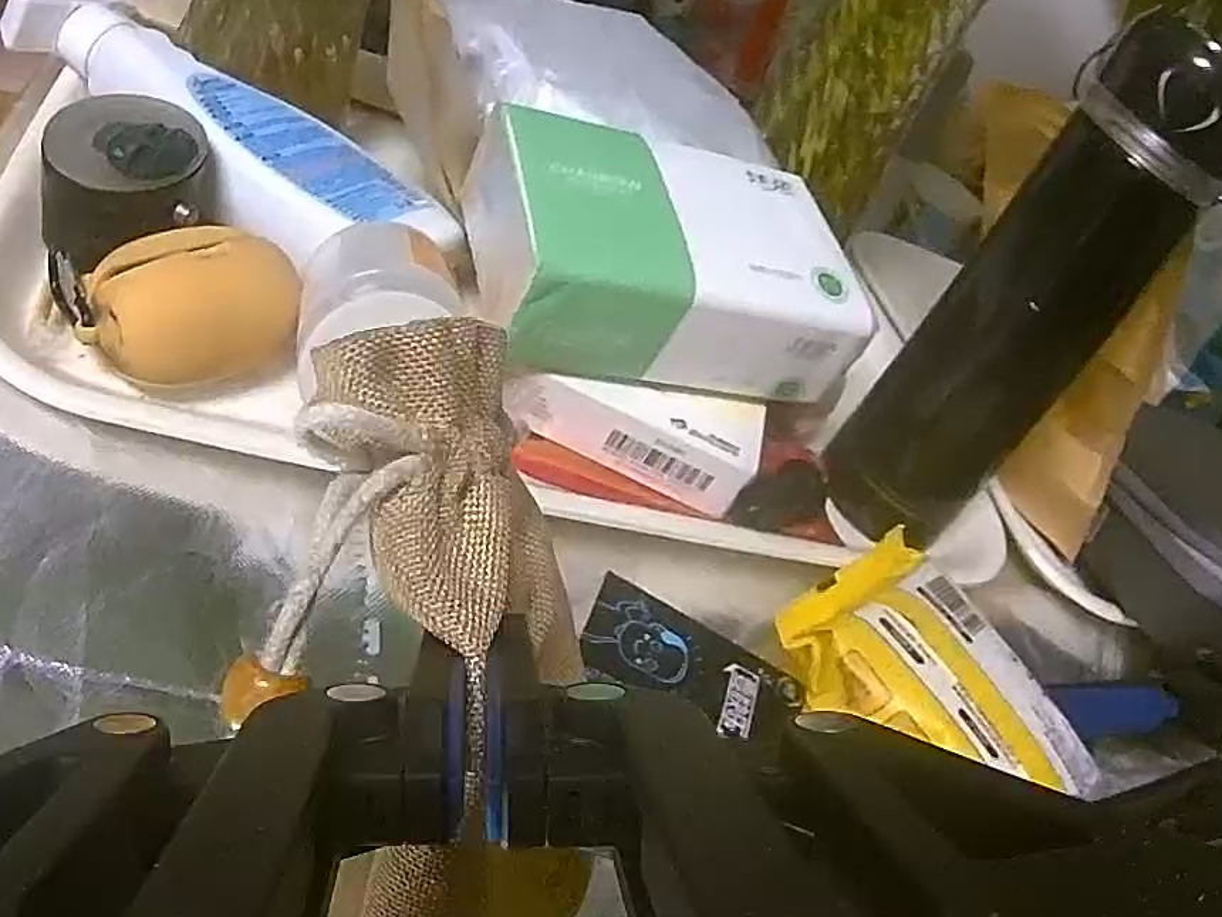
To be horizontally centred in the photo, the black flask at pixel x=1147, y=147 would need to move left.
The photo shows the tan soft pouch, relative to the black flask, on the left.
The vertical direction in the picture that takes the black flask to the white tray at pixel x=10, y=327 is down.
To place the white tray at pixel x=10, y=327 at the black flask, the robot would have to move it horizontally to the right in the image.
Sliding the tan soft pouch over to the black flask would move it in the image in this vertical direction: up.
